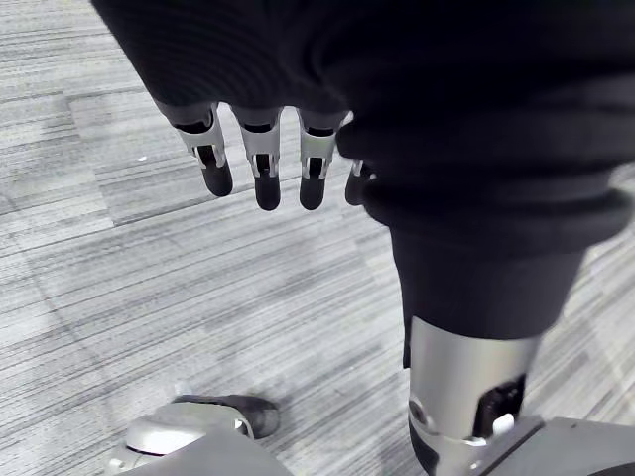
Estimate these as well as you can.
- Distance, the surface at <252, 345> to the surface at <354, 457>?
- 0.273 m.
- what depth is the surface at <1, 152> at
- 0.506 m.
- Measured from the camera, is the surface at <600, 387> farther than the surface at <252, 345>? True or false?
- True.
- Distance between the surface at <12, 47> and the surface at <600, 387> please
- 1.523 m.
- How much extra depth does the surface at <354, 457> have over the surface at <12, 431>?
- 0.131 m.
- Guess how far the surface at <12, 47> is from the lens.
- 0.559 m.
- how far away is the surface at <115, 202> from the camera in this shot
- 0.541 m.
